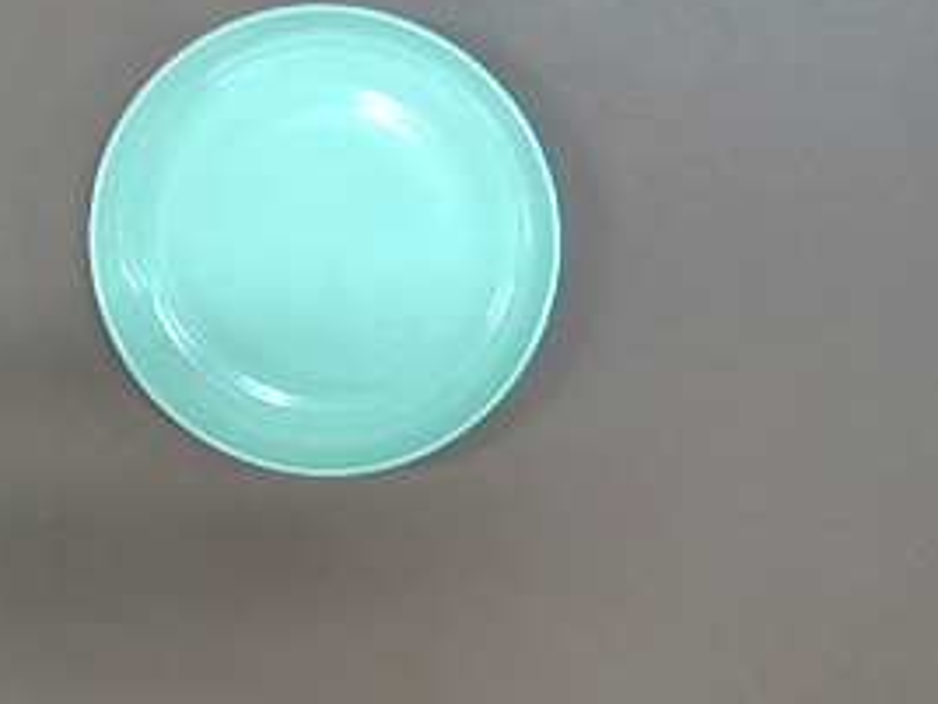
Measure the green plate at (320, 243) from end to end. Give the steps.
Actual size ~ 19.9 cm
Endpoints: (89, 239), (561, 239)
Apparent size = 561 - 89 = 472 px
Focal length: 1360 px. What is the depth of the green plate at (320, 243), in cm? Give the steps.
Distance from the camera = focal length * actual size / apparent size = 1360 * 19.9 / 472 = 57.3 cm
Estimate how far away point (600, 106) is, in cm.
58.0
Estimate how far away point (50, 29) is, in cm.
58.3
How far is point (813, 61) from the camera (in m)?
0.57
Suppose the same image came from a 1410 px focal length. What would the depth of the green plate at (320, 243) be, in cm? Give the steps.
Distance from the camera = focal length * actual size / apparent size = 1410 * 19.9 / 472 = 59.4 cm
